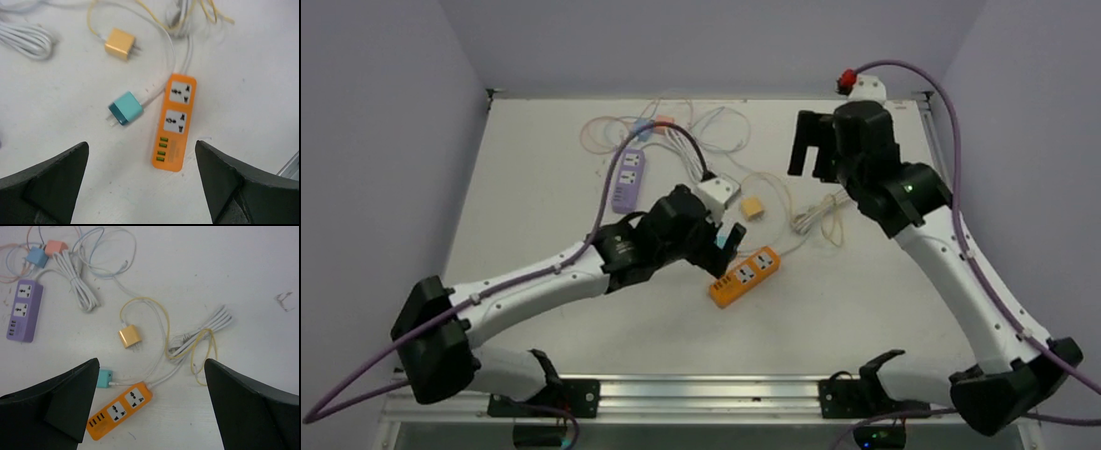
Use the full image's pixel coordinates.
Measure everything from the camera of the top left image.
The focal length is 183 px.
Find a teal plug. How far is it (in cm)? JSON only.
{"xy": [125, 109], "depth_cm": 28.3}
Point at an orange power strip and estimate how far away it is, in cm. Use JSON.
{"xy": [175, 122], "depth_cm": 28.5}
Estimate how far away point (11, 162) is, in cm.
28.8
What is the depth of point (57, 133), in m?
0.298
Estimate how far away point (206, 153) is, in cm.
12.0
